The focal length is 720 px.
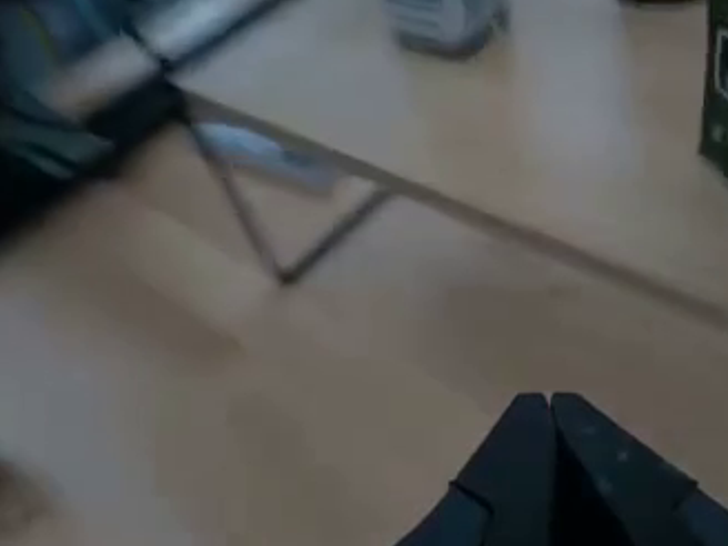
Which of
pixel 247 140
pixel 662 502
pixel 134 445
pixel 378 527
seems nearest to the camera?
pixel 662 502

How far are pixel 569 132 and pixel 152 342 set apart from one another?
0.308 metres

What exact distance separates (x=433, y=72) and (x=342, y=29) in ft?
0.230

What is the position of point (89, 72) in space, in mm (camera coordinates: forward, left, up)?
(740, 256, 191)

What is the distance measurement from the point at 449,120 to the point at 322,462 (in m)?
0.187

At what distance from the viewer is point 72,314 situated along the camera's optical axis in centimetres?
51.3

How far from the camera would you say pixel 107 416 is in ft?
1.442

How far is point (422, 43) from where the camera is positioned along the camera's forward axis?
0.326 metres

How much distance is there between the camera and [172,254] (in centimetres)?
52.7

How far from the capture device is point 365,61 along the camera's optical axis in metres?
0.340

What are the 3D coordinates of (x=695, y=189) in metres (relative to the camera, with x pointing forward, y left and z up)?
(0.224, -0.109, 0.028)

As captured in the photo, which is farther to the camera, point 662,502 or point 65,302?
point 65,302

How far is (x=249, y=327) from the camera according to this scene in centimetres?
45.5

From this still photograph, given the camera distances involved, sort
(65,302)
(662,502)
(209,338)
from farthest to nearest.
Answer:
(65,302) > (209,338) > (662,502)

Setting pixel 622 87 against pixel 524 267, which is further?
pixel 524 267

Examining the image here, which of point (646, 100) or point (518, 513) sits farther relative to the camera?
point (646, 100)

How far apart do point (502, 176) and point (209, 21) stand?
0.555 meters

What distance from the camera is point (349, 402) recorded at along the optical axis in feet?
1.289

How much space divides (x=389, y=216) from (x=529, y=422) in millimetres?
404

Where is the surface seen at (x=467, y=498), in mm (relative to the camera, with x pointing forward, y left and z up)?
(68, -10, -22)

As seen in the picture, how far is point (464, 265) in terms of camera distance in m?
0.438

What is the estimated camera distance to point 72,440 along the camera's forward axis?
434 mm

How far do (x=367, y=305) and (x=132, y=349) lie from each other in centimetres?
15.0
